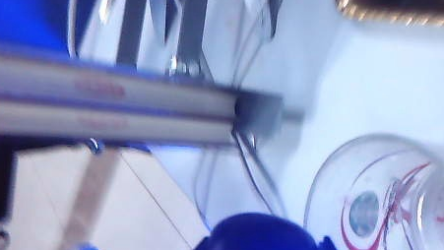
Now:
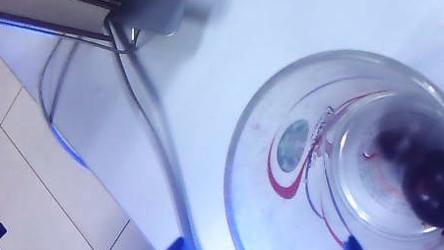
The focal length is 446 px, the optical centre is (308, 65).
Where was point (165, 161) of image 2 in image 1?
hidden
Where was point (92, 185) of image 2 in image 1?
out of view
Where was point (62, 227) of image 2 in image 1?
out of view
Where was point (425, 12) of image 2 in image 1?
out of view
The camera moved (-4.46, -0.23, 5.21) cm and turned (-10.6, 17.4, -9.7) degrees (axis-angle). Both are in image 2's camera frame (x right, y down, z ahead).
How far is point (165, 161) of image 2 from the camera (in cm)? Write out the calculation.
Match in image 1: hidden, so can't triangulate
Estimated depth: about 26.4 cm
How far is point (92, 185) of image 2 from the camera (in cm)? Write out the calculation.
Match in image 1: out of view, so can't triangulate
Estimated depth: about 126.0 cm
